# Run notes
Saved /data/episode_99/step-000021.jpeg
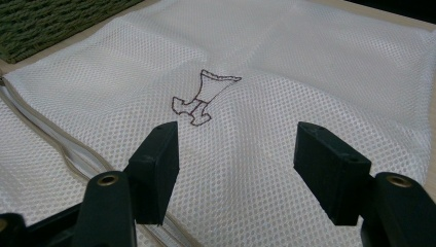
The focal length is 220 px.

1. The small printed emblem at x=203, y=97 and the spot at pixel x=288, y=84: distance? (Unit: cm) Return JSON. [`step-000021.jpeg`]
{"answer_cm": 8.6}
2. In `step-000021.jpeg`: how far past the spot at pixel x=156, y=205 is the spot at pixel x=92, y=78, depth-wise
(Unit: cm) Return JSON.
{"answer_cm": 16.8}
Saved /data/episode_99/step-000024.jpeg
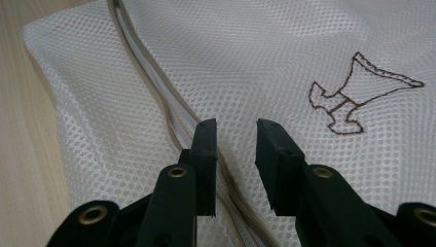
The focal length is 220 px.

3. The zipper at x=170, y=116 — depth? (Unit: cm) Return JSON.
{"answer_cm": 14.4}
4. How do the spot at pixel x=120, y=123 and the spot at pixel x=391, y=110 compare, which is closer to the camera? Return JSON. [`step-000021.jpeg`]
{"answer": "spot at pixel x=120, y=123"}
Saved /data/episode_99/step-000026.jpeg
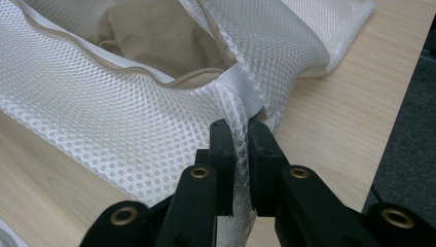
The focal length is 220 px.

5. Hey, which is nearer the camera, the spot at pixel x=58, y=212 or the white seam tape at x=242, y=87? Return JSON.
{"answer": "white seam tape at x=242, y=87"}
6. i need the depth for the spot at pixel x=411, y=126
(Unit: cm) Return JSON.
{"answer_cm": 90.1}
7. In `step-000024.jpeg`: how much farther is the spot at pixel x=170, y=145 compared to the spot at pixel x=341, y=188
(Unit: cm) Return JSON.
{"answer_cm": 7.3}
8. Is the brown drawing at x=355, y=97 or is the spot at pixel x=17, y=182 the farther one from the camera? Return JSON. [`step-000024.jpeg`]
{"answer": "brown drawing at x=355, y=97"}
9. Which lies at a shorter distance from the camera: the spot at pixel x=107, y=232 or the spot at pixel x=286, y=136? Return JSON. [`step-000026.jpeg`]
{"answer": "spot at pixel x=107, y=232"}
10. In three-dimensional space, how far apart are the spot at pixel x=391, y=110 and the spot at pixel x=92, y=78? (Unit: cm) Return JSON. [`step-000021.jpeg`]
{"answer_cm": 31.4}
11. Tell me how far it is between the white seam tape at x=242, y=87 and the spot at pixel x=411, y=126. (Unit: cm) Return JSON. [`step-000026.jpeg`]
{"answer_cm": 110.5}
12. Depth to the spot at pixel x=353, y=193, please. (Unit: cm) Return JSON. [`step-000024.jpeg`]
{"answer_cm": 6.0}
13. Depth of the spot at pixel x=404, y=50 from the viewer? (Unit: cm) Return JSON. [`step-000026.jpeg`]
{"answer_cm": 31.5}
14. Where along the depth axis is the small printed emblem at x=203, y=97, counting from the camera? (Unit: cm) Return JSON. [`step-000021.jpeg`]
{"answer_cm": 22.5}
